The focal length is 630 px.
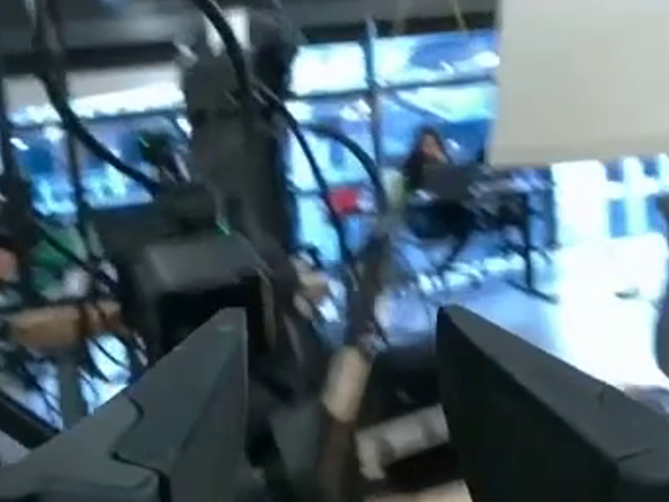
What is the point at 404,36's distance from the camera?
4.564 metres

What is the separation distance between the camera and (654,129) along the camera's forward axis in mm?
360

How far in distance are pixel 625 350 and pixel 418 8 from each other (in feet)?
8.786

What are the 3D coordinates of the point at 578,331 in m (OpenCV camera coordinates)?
(1.357, 0.444, 3.653)

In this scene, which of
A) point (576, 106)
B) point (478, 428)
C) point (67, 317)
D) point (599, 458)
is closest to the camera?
point (599, 458)

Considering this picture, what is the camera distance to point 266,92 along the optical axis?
17.28 inches

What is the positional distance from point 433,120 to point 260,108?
14.458 feet

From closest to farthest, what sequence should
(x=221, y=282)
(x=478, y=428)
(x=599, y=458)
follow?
(x=599, y=458)
(x=478, y=428)
(x=221, y=282)

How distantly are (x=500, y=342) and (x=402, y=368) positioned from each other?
0.160m

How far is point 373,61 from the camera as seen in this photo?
4.533 metres

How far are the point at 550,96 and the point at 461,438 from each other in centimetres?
35.3

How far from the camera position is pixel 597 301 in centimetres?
416.9

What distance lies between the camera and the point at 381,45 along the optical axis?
452.8 centimetres

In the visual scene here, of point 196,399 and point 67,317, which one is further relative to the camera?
point 67,317

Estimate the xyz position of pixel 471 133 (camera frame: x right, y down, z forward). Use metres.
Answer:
(0.998, -0.869, 4.728)

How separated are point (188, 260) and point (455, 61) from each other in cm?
476.9

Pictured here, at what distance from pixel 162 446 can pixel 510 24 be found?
427 mm

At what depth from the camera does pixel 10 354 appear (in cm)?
151.8

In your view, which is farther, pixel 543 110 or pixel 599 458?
pixel 543 110

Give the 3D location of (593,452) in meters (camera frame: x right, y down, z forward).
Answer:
(0.025, 0.020, 0.065)

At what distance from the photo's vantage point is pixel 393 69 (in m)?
4.568

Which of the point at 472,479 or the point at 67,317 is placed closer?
the point at 472,479

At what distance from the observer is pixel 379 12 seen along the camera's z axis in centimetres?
441.8
